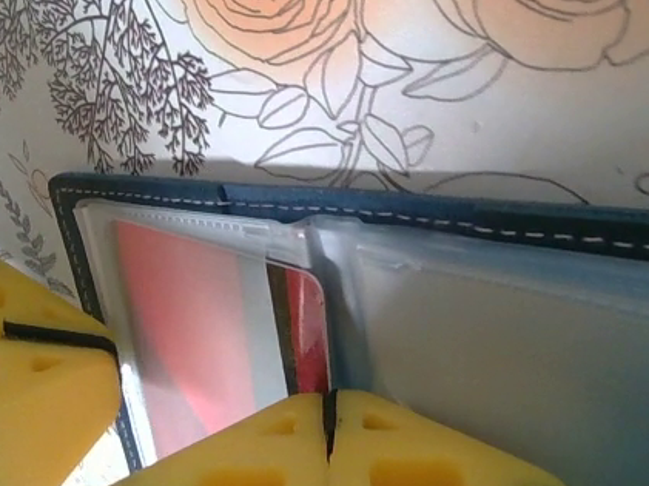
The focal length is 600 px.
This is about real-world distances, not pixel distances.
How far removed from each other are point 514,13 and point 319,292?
0.048 metres

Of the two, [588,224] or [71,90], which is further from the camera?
[71,90]

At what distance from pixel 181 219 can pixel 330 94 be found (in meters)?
0.040

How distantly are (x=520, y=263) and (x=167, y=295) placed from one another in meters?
0.073

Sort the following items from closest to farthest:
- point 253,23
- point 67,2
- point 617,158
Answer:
point 617,158 → point 253,23 → point 67,2

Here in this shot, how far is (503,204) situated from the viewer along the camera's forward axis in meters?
0.075

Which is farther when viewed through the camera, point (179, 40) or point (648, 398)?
point (179, 40)

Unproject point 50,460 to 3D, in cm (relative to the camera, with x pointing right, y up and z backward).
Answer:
(-5.0, -4.0, -11.3)

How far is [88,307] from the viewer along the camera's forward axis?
0.145 metres

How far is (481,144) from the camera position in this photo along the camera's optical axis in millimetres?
73

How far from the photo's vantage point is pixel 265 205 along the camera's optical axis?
0.320 feet

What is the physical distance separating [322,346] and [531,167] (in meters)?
0.043

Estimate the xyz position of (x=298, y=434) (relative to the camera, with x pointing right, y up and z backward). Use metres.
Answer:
(-0.003, -0.024, -0.079)

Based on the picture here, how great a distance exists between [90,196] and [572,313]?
0.323 ft

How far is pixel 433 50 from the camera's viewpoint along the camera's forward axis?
72 millimetres

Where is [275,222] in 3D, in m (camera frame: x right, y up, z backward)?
(-0.008, 0.003, -0.095)

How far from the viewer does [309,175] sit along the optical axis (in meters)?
0.092

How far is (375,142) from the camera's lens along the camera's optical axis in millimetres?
82

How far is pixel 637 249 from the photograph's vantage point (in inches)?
2.62

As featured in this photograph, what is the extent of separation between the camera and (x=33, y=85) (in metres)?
0.127

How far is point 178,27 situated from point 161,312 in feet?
0.189

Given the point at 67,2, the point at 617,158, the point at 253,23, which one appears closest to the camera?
the point at 617,158

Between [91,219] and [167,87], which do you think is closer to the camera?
[167,87]
